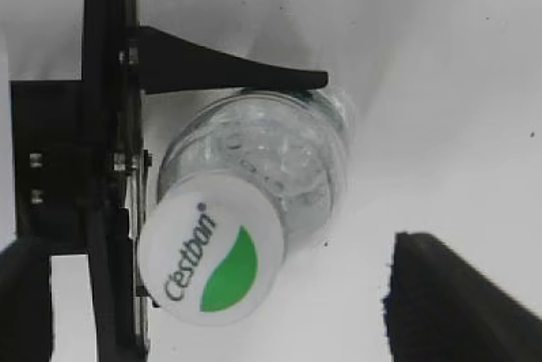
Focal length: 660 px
- the cap at (x=201, y=253) approach depth from the fingertips: 2 centimetres
